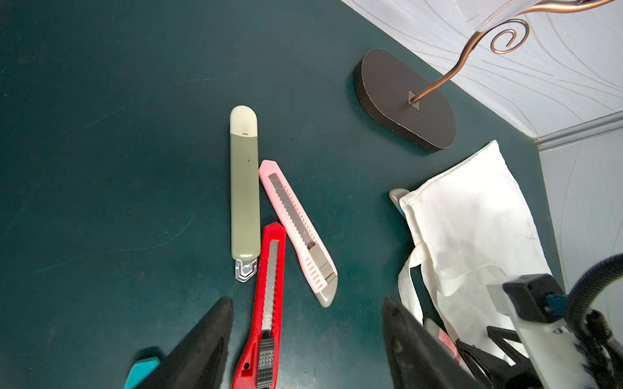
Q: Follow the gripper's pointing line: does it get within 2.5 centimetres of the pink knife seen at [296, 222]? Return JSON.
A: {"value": false}
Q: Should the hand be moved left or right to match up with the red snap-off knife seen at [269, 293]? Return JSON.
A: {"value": "left"}
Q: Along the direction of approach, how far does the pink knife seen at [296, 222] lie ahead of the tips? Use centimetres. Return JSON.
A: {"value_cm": 13.2}
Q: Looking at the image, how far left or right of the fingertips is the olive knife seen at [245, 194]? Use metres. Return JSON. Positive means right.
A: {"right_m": -0.062}
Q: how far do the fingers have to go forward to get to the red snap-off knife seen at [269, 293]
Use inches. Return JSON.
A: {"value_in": 3.2}
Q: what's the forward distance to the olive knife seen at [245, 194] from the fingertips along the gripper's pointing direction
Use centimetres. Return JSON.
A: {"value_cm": 12.6}
